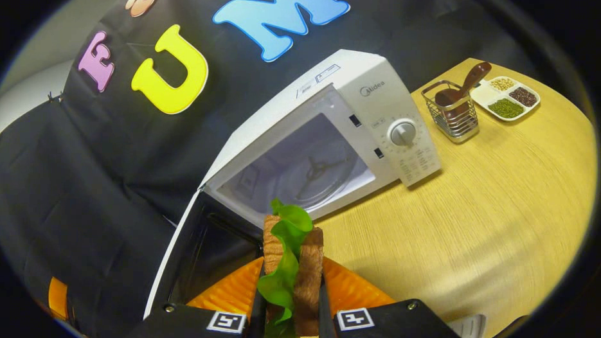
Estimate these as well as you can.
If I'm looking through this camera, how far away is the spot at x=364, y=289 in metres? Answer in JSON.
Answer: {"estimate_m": 0.09}
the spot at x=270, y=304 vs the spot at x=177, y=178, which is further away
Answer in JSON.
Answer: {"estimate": "spot at x=177, y=178"}
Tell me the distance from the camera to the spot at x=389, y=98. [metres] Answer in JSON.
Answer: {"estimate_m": 0.23}
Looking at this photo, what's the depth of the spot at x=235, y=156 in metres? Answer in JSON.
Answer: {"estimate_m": 0.33}
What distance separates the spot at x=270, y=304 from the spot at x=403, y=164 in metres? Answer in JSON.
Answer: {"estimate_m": 0.30}
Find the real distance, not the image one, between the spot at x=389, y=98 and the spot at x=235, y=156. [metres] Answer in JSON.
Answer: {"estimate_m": 0.25}
